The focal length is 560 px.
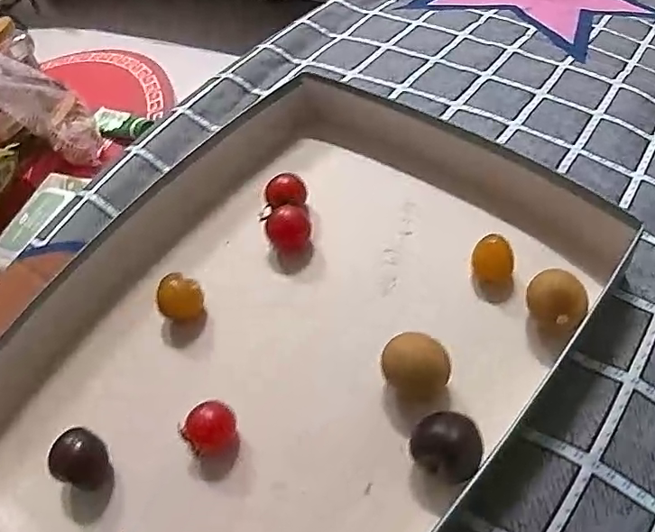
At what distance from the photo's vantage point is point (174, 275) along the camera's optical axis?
0.25 meters

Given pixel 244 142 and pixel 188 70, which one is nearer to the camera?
pixel 244 142

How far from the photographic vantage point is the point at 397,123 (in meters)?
0.29

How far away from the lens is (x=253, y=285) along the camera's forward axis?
265 mm

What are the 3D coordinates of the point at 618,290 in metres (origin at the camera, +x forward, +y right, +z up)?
(0.237, 0.136, -0.006)

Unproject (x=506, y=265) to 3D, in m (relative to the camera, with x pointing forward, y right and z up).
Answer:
(0.236, 0.078, 0.002)

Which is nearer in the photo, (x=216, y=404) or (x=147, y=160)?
(x=216, y=404)

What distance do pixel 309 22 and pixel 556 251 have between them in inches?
10.90

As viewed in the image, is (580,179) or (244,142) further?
(244,142)

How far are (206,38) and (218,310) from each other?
4.946 ft

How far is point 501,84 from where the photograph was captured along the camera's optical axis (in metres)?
0.34

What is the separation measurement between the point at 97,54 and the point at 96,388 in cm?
86.3

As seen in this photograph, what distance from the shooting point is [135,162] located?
13.30 inches

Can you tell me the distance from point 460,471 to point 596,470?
0.190 ft

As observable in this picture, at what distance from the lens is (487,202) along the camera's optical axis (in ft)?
0.89

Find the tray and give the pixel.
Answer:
[564,353]

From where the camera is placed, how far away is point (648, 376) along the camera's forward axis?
206 millimetres

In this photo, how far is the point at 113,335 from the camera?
0.26m
